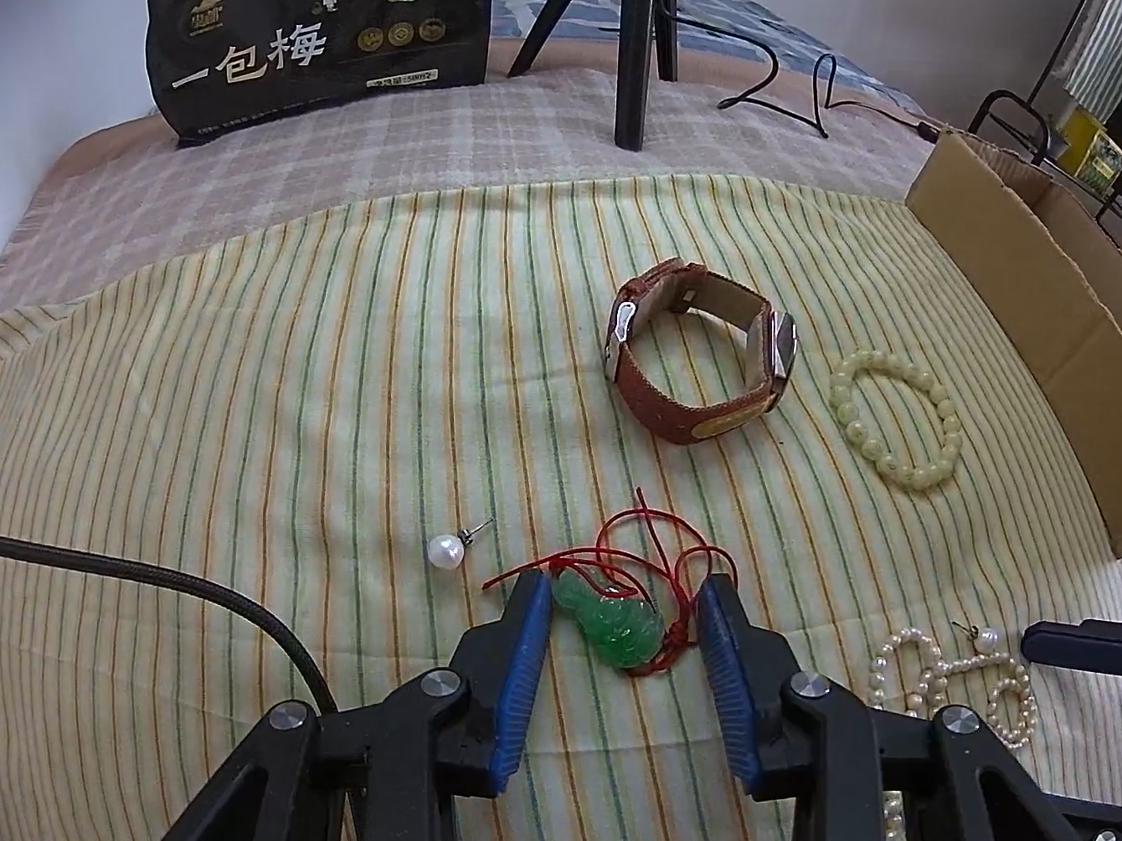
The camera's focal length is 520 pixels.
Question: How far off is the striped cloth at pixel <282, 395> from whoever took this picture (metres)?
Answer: 0.131 m

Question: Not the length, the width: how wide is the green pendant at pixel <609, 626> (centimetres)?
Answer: 1.5 cm

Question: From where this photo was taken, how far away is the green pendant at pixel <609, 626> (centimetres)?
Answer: 11.7 cm

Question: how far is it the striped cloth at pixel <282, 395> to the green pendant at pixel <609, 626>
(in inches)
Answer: 4.6 in

